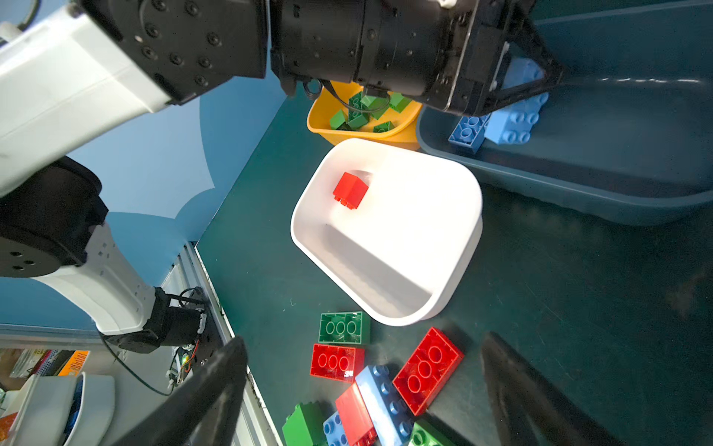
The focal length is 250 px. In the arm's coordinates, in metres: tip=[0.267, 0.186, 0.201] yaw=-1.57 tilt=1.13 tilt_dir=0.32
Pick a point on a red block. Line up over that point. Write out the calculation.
Red block: pixel (419, 381)
Going straight down, the gripper lands at: (470, 362)
Offset right in the image ≈ -0.042 m
Offset up in the image ≈ -0.013 m
Image right, in the arm's axes = (cos(yaw), sin(yaw)) = (cos(-1.57), sin(-1.57)) = (0.001, -1.000)
Image up, in the arm's axes = (-sin(yaw), cos(yaw)) = (1.000, 0.001)
Move = offset right * image right + offset up * image up = -0.042 * (0.001, -1.000) + (-0.013) * (1.000, 0.001) = (-0.013, 0.042) m
Goal = tip + move = (0.267, 0.186) + (-0.013, 0.042) = (0.254, 0.228) m
Distance to move = sqrt((-0.013)^2 + 0.042^2) = 0.044 m
Lined up to begin with (within 0.02 m)? 0.044 >= 0.02, so no
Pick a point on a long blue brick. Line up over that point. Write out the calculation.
Long blue brick: pixel (384, 404)
Going straight down, the gripper lands at: (470, 362)
Offset right in the image ≈ -0.075 m
Offset up in the image ≈ -0.030 m
Image right, in the arm's axes = (cos(yaw), sin(yaw)) = (cos(-1.57), sin(-1.57)) = (0.001, -1.000)
Image up, in the arm's axes = (-sin(yaw), cos(yaw)) = (1.000, 0.001)
Move = offset right * image right + offset up * image up = -0.075 * (0.001, -1.000) + (-0.030) * (1.000, 0.001) = (-0.030, 0.075) m
Goal = tip + move = (0.267, 0.186) + (-0.030, 0.075) = (0.237, 0.261) m
Distance to move = sqrt((-0.030)^2 + 0.075^2) = 0.081 m
Lined up to begin with (within 0.02 m)? 0.081 >= 0.02, so no
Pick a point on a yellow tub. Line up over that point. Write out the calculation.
Yellow tub: pixel (399, 136)
Going straight down, the gripper lands at: (470, 362)
Offset right in the image ≈ -0.023 m
Offset up in the image ≈ 0.243 m
Image right, in the arm's axes = (cos(yaw), sin(yaw)) = (cos(-1.57), sin(-1.57)) = (0.001, -1.000)
Image up, in the arm's axes = (-sin(yaw), cos(yaw)) = (1.000, 0.001)
Move = offset right * image right + offset up * image up = -0.023 * (0.001, -1.000) + 0.243 * (1.000, 0.001) = (0.243, 0.023) m
Goal = tip + move = (0.267, 0.186) + (0.243, 0.023) = (0.510, 0.209) m
Distance to move = sqrt(0.243^2 + 0.023^2) = 0.244 m
Lined up to begin with (within 0.02 m)? 0.244 >= 0.02, so no
